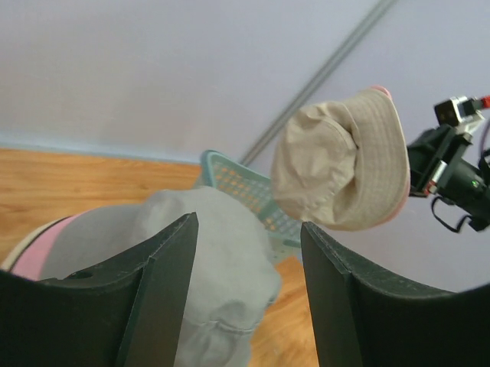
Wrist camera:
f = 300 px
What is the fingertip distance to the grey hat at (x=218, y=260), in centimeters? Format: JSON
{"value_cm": 11}
